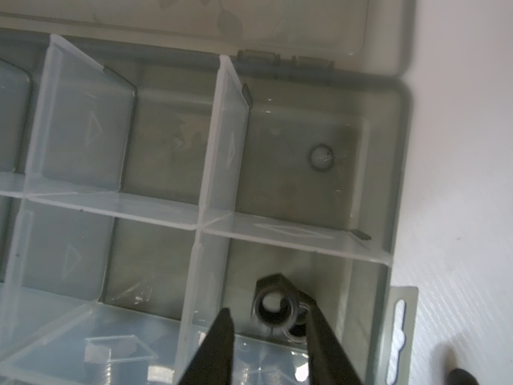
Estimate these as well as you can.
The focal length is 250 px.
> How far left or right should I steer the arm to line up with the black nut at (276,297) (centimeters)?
right by 0.5 centimetres
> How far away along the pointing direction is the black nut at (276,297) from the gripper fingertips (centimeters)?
3.6 centimetres
